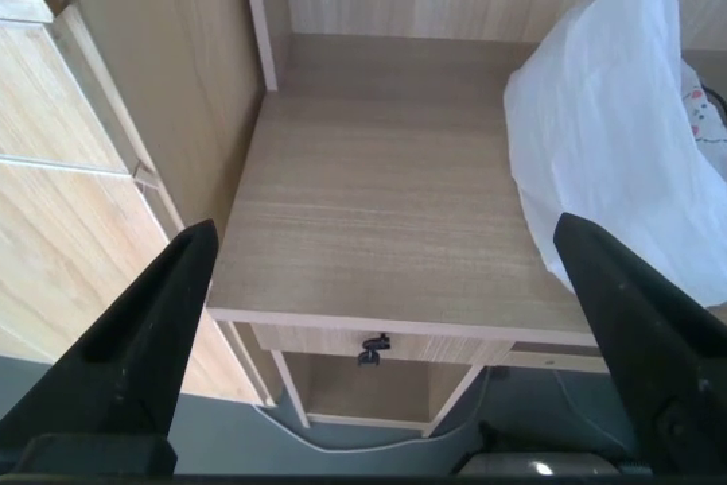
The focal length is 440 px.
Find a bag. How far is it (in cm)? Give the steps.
Pixel: (613, 148)
Edges: (524, 208), (697, 145)
Size in pixels = √((697 - 524)² + (208 - 145)²) = 184 px
Actual size ≈ 15.6 cm
Depth = focal length × actual size / size in pixels = 440 × 15.6 / 184 = 37.3 cm
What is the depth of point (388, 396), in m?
0.933
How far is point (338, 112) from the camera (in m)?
0.557
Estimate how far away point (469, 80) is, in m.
0.600
